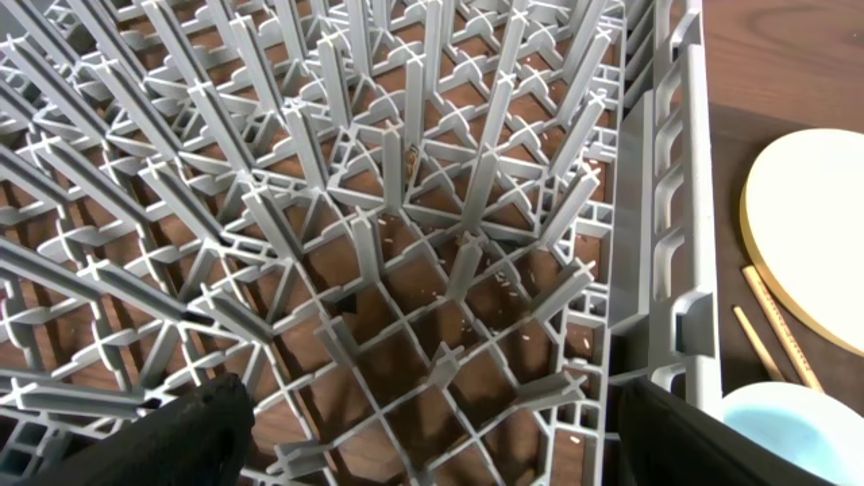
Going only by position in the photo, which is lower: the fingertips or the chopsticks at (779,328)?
the fingertips
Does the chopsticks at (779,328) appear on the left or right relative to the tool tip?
right
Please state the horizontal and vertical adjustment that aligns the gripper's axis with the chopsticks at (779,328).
22.8 centimeters right, 10.4 centimeters down
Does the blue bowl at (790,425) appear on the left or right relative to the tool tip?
right
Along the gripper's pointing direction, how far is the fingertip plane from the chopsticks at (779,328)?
16.3 centimeters
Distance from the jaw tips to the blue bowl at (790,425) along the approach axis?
9.6 centimeters
